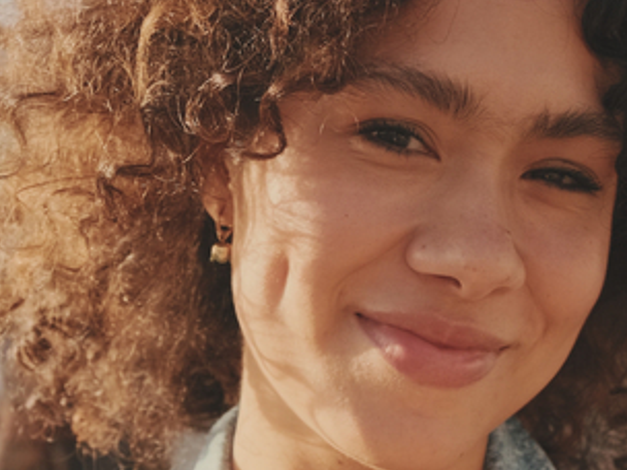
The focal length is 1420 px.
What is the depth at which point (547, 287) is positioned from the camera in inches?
52.0

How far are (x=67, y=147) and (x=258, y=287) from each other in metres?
0.44

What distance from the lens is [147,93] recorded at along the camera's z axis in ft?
4.87

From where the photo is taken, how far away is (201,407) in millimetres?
1853

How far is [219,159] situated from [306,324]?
29 centimetres

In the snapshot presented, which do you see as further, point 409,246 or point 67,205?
point 67,205

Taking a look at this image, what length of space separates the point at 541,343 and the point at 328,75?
32 cm

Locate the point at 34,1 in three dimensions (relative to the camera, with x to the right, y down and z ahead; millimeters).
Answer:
(-332, -277, 1687)

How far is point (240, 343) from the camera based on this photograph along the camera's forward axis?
1.78 metres

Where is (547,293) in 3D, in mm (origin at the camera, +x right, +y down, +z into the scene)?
(217, 55, 1323)

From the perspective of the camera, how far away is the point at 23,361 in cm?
199

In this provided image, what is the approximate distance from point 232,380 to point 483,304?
61cm

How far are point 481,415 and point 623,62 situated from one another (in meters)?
0.38

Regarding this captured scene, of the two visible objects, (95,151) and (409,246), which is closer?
(409,246)

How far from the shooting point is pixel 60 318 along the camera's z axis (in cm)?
187

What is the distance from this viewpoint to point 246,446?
1.49 meters

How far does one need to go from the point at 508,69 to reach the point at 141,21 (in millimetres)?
438

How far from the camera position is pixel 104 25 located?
159cm

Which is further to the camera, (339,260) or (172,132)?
(172,132)

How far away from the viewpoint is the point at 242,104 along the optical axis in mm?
1408

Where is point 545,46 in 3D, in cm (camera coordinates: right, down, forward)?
(22, -18, 135)
